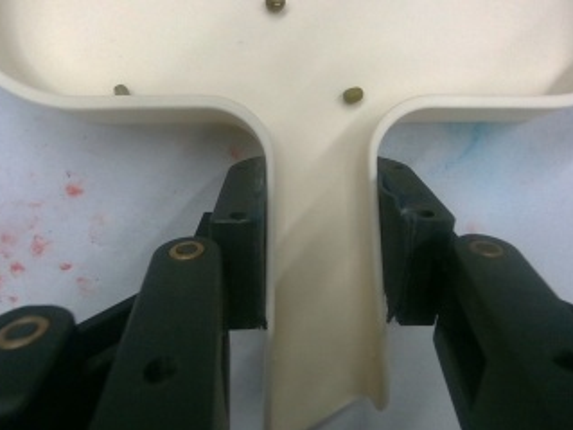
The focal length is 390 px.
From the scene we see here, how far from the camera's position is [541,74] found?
0.340 ft

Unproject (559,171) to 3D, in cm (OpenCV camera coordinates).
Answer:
(8.0, -1.3, 11.1)

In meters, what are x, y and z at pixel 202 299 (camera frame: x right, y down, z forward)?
(-0.013, 0.013, 0.062)

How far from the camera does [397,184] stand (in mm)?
88

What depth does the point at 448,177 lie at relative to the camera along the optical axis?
0.11m

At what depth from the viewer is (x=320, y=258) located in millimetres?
100

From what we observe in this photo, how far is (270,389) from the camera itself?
0.10 m

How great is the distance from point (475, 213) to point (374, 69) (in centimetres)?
4.9

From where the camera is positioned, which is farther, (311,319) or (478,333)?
(311,319)

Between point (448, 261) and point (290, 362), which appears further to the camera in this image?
point (290, 362)

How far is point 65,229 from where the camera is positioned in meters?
0.11

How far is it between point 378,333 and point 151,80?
0.09m

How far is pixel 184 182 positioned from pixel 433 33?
0.08 m

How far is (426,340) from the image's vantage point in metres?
0.11

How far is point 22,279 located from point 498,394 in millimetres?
117

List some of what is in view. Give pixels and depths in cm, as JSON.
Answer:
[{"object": "dustpan handle", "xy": [324, 270], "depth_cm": 10.0}]

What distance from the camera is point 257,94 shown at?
103 mm
